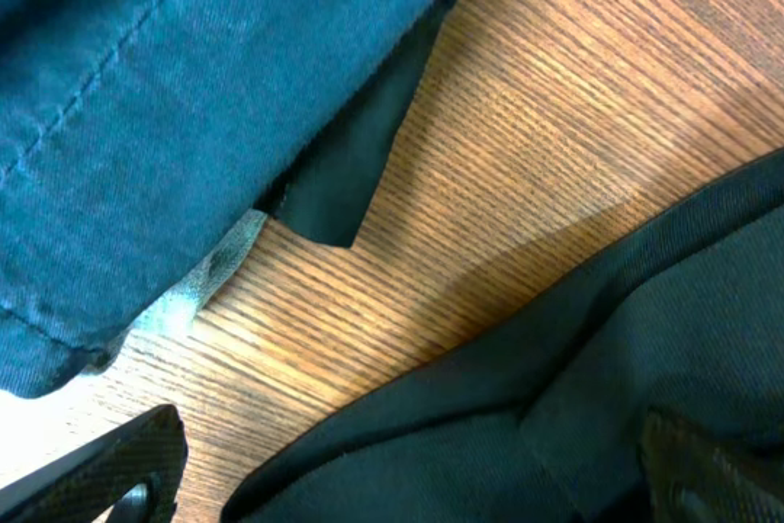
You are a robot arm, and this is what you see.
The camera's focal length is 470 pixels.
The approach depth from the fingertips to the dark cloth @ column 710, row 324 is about 40 mm.
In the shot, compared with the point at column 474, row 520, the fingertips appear higher.
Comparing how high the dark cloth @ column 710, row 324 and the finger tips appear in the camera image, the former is higher.
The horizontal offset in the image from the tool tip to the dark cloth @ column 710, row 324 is 84 mm to the right.
